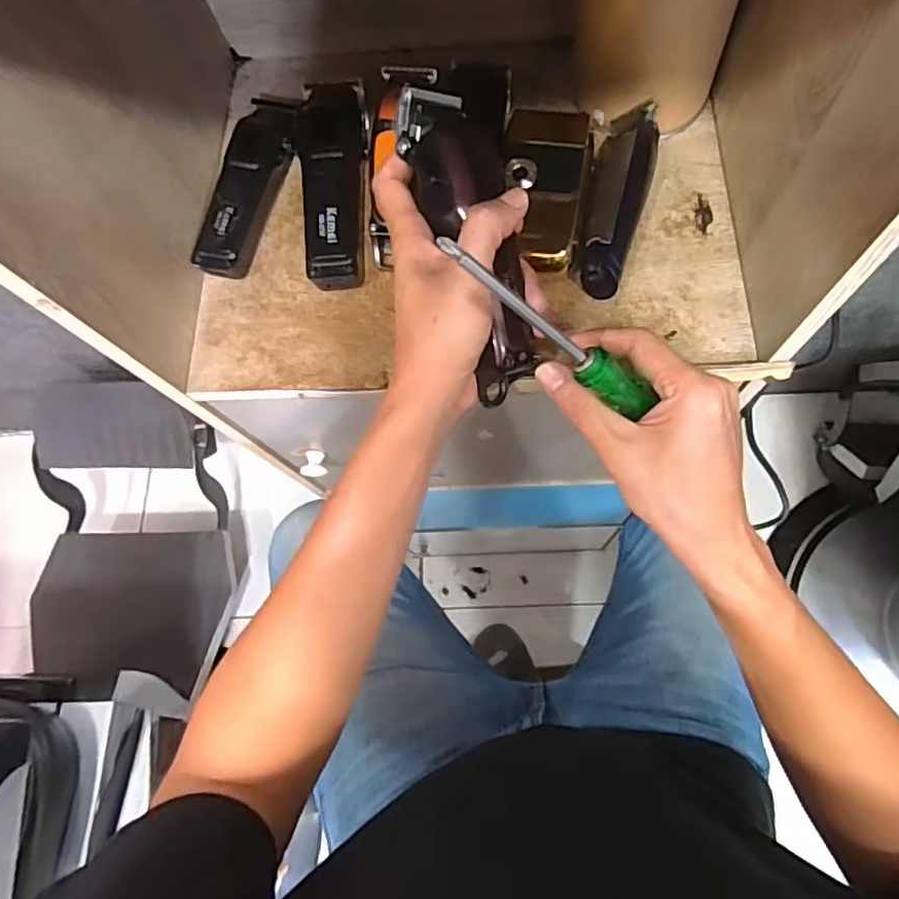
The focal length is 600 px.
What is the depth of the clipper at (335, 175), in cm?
42.5
